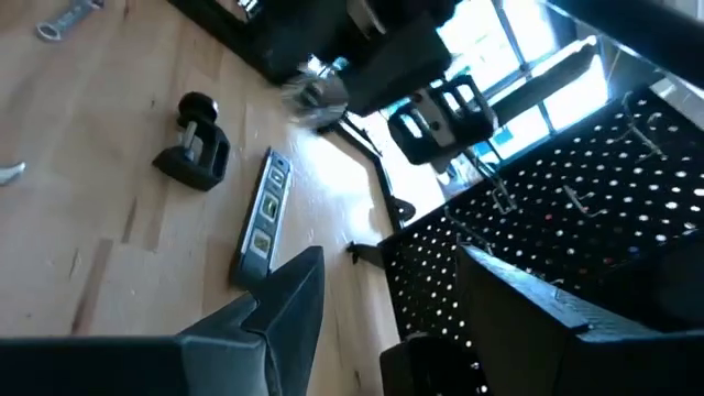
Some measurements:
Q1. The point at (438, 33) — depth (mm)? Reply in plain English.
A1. I'd say 157 mm.

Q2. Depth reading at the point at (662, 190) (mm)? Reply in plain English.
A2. Its depth is about 357 mm.

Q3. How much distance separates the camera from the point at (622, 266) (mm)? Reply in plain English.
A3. Around 312 mm.

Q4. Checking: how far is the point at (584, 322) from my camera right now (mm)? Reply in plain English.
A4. The depth is 60 mm.

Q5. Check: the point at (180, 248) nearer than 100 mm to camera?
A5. No

